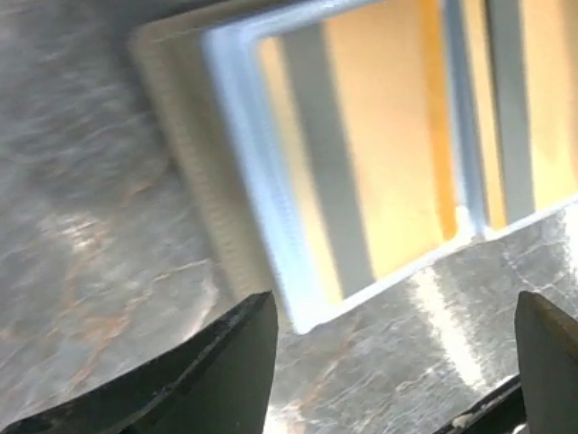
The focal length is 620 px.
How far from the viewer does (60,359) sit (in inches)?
7.52

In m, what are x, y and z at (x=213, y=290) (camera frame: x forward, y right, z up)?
(0.196, -0.022, -0.023)

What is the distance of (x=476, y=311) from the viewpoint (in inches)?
9.35

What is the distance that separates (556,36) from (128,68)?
0.125 metres

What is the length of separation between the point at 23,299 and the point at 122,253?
2.8 centimetres

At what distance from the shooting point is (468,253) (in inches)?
8.77

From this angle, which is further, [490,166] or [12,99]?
[490,166]

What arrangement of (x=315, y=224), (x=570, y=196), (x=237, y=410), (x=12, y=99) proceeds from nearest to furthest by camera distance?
1. (x=237, y=410)
2. (x=12, y=99)
3. (x=315, y=224)
4. (x=570, y=196)

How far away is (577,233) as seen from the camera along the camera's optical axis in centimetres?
23.6

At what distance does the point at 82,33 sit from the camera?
154 mm

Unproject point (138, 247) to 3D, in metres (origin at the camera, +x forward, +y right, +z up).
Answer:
(0.183, -0.041, -0.009)

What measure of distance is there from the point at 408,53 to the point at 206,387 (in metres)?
0.114

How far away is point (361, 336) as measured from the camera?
0.224m

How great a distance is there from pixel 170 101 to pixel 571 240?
0.546 feet

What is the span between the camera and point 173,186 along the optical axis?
0.582ft

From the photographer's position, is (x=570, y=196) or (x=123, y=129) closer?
(x=123, y=129)

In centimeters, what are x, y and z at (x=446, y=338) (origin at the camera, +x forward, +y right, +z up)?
(23.9, 6.3, -4.9)

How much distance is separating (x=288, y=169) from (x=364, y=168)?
0.024 m

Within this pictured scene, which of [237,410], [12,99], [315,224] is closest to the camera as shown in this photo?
[237,410]

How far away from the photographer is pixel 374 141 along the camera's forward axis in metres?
0.178

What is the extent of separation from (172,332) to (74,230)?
0.045m

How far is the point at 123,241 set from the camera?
0.593 feet
